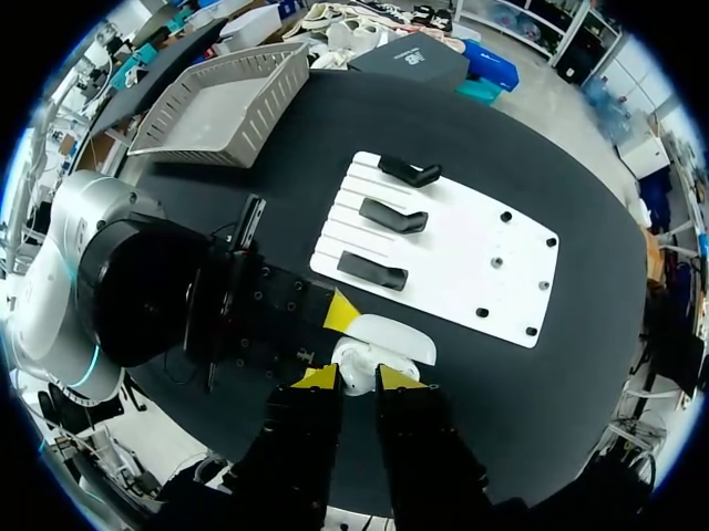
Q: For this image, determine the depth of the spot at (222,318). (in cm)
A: It's roughly 11.9 cm from the lens.
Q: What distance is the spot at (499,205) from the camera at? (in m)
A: Estimated at 0.242 m.
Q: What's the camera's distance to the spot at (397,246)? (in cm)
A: Roughly 25.1 cm from the viewpoint.
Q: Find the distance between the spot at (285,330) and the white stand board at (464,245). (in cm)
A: 21.1 cm or so.
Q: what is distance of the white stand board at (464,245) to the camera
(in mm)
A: Roughly 244 mm from the viewpoint.
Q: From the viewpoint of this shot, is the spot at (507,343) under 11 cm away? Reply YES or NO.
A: NO
